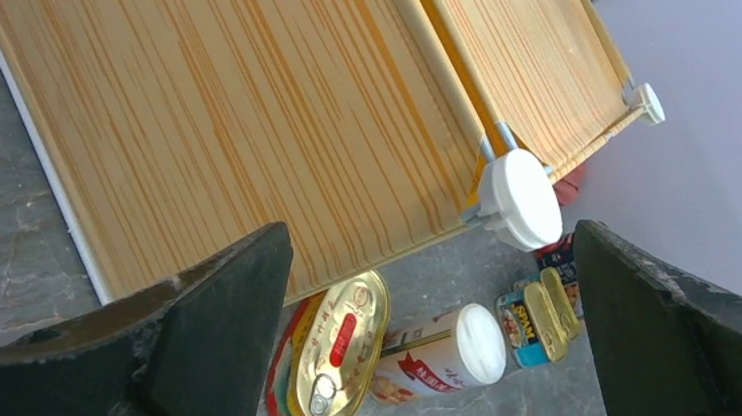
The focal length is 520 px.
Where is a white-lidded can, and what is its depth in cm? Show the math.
Location: (450, 352)
Edge pixels: (428, 321), (443, 393)
Size in pixels = √((443 - 428)² + (393 - 321)²) = 74 px
Actual size ≈ 6.0 cm
Distance = focal length · actual size / size in pixels = 520 · 6.0 / 74 = 42.2 cm
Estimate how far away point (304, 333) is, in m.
0.413
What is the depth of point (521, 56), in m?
0.253
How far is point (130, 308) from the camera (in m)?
0.084
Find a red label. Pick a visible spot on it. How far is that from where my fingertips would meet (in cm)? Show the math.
Where the fingertips would meet: pixel (428, 224), depth ≈ 14.9 cm
Red label: pixel (415, 371), depth ≈ 44.4 cm
Forward = object depth - fingertip depth = 44.4 - 14.9 = 29.5 cm
Right of the fingertips ≈ -1.5 cm
Down from the fingertips ≈ 16.3 cm
Straight-line distance = √(forward² + right² + down²) = √(29.5² + (-1.5)² + 16.3²) = 33.7 cm
